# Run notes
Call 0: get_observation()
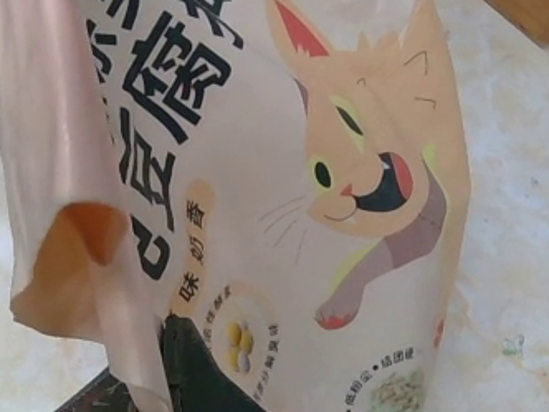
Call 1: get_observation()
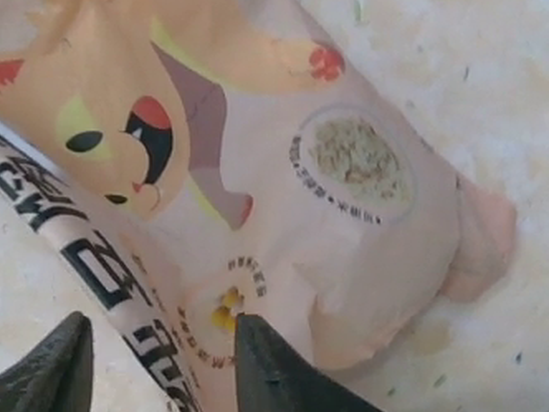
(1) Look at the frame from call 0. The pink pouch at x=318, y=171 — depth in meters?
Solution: roughly 0.211m
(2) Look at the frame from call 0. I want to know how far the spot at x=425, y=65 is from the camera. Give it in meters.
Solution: roughly 0.256m
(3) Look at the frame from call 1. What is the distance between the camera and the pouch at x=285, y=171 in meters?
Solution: roughly 0.229m
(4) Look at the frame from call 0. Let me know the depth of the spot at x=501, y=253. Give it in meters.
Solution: roughly 0.354m
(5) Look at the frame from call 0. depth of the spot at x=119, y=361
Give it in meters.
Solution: roughly 0.099m
